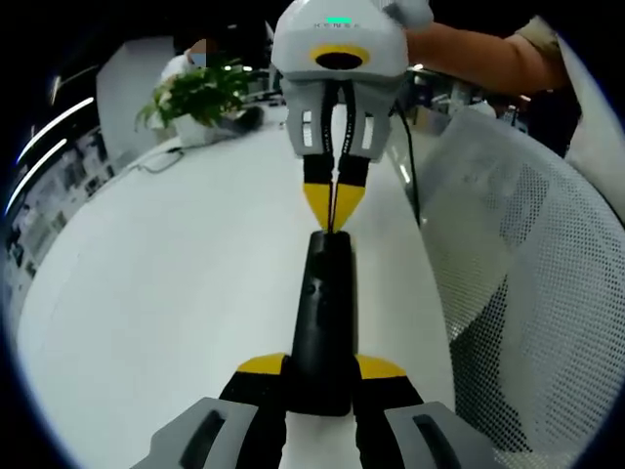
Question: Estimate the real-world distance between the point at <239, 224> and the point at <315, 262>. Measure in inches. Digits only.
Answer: 4.7

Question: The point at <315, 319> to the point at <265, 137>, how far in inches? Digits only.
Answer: 21.8

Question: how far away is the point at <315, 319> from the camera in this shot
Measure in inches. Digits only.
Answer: 5.3

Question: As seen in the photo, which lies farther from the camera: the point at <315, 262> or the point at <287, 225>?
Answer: point at <287, 225>

